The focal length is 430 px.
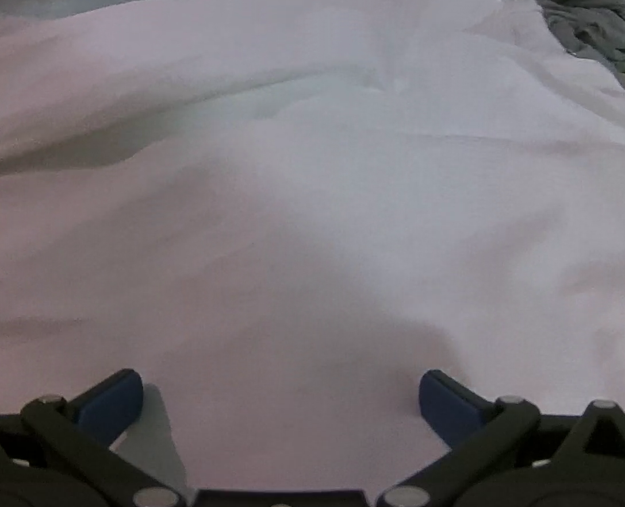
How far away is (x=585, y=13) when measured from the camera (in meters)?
0.419

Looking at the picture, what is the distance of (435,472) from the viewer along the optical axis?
2.46 inches

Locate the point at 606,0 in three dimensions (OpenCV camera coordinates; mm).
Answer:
(404, -343, 400)

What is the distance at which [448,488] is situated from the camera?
0.188 ft

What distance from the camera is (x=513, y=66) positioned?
0.297m

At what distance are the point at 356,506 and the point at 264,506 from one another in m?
0.013

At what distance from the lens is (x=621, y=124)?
269mm

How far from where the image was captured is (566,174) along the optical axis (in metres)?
0.231

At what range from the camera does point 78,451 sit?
6.2 centimetres

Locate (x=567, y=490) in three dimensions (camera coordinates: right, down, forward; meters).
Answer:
(0.040, 0.036, 0.050)

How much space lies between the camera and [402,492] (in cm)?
5.6

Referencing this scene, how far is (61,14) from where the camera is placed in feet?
1.290

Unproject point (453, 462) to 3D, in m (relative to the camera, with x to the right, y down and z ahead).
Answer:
(0.025, 0.036, 0.065)
